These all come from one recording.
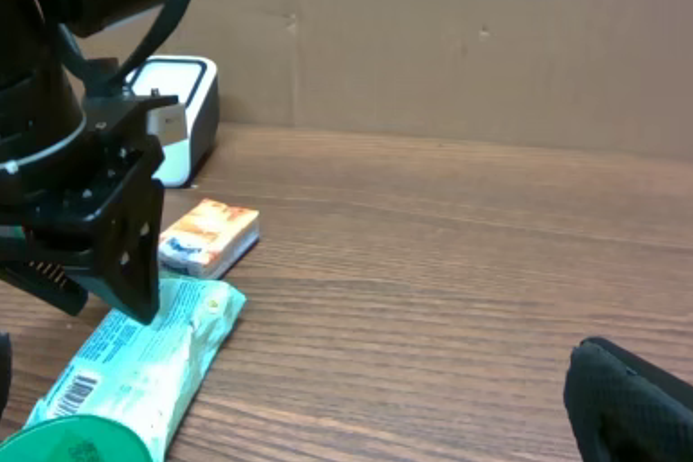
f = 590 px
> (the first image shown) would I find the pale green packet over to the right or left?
left
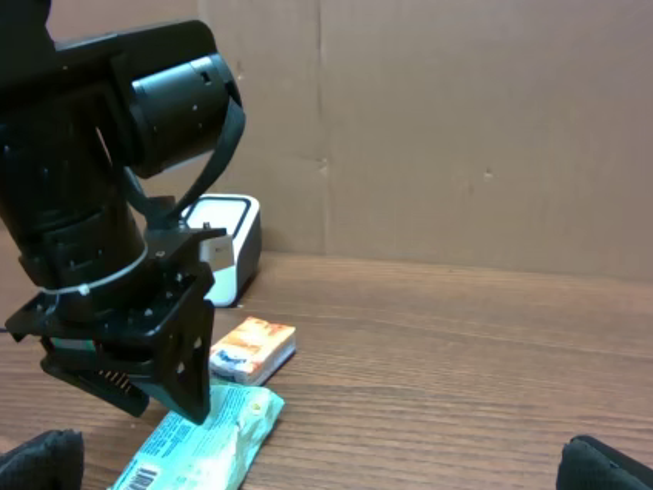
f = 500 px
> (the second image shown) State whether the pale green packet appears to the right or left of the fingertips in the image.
left
